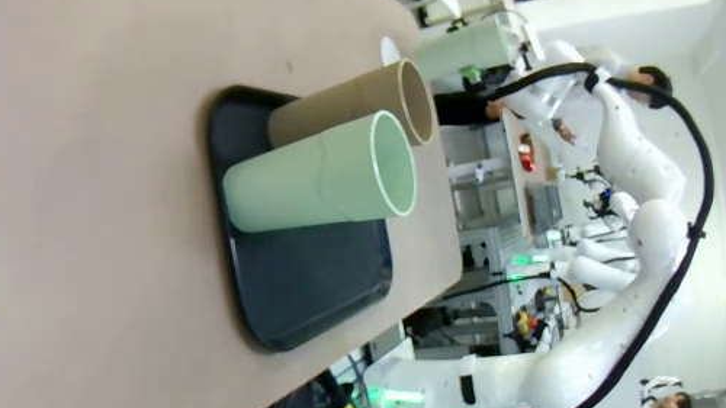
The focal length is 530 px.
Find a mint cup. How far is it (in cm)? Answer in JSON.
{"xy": [350, 172], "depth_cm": 39.2}
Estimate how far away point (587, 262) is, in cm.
213.6
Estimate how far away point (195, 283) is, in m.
0.426
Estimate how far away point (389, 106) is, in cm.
46.3
